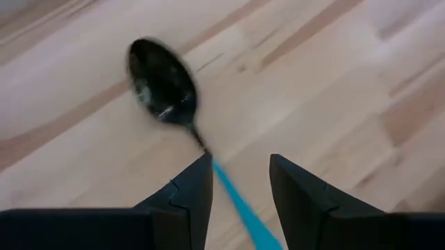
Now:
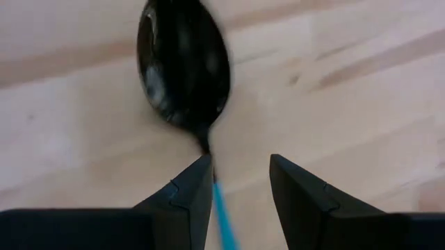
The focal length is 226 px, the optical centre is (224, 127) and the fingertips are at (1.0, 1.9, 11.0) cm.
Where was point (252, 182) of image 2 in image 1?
[241, 149]
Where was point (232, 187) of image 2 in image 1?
[226, 157]
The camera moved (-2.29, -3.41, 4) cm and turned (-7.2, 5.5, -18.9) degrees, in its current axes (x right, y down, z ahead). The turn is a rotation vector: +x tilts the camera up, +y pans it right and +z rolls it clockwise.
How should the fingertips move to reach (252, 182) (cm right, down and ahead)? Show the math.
Same point in image 1: (241, 149)
Lens distortion: small
With the camera's turn undone = (241, 149) rotated by (7.2, -5.5, 18.9) degrees = (216, 122)
Disparity in y = 122 − 182 = -60 px
Pixels from centre = 122 − 127 = -5 px
Depth = (focal length × move down − pixels from centre × move ahead) / disparity = (226 × (-3.41) − (-5) × 4) / (-60) = (-770.66 − (-20)) / (-60) = -750.66 / (-60) = 12.5 cm
Right of the camera = (x − centre x) × depth / focal length = (252 − 224) × 12.5 / 226 = 1.5 cm
Down from the camera = (y − centre y) × depth / focal length = (182 − 127) × 12.5 / 226 = 3.0 cm
From the fingertips = (right, down, depth) − fingertips = (1.5, 3.0, 12.5) − (1.0, 1.9, 11.0) = (0.5, 1.1, 1.5) cm
Between the fingers? maybe
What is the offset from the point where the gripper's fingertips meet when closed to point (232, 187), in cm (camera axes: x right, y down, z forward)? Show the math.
Same point in image 1: (226, 157)
Lens distortion: small
With the camera's turn undone = (226, 157) rotated by (7.2, -5.5, 18.9) degrees = (200, 124)
Disparity in y = 124 − 187 = -63 px
Pixels from centre = 124 − 127 = -3 px
Depth = (focal length × move down − pixels from centre × move ahead) / disparity = (226 × (-3.41) − (-3) × 4) / (-63) = (-770.66 − (-12)) / (-63) = -758.66 / (-63) = 12.0 cm
Right of the camera = (x − centre x) × depth / focal length = (232 − 224) × 12.0 / 226 = 0.4 cm
Down from the camera = (y − centre y) × depth / focal length = (187 − 127) × 12.0 / 226 = 3.2 cm
From the fingertips = (right, down, depth) − fingertips = (0.4, 3.2, 12.0) − (1.0, 1.9, 11.0) = (-0.6, 1.3, 1.0) cm
Between the fingers? maybe
